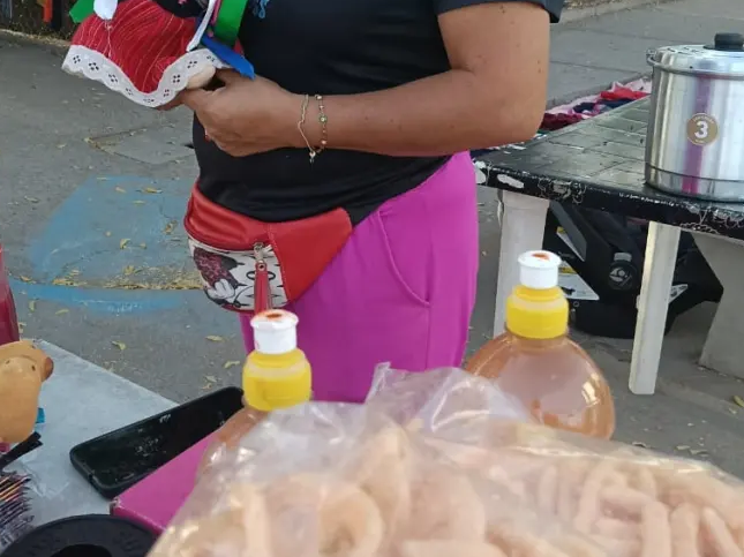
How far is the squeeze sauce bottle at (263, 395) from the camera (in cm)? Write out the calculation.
Edge pixels: (258, 314), (203, 469)
Actual span parallel to the image plane ≈ 14.8 cm
Span in the image = sqrt((258 - 203)^2 + (469 - 314)^2) = 164 px
Focal length ≈ 1000 px
Depth = focal length * actual span / span in the image = 1000 * 14.8 / 164 = 90.2 cm
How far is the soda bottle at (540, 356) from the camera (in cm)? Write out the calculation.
Edge pixels: (469, 359), (614, 430)
Actual span parallel to the image plane ≈ 17.4 cm
Span in the image = sqrt((614 - 469)^2 + (430 - 359)^2) = 161 px
Depth = focal length * actual span / span in the image = 1000 * 17.4 / 161 = 108.1 cm
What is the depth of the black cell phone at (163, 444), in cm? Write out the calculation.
Edge pixels: (72, 466), (242, 398)
Actual span parallel to the image plane ≈ 27.0 cm
Span in the image = sqrt((242 - 72)^2 + (466 - 398)^2) = 183 px
Depth = focal length * actual span / span in the image = 1000 * 27.0 / 183 = 147.5 cm
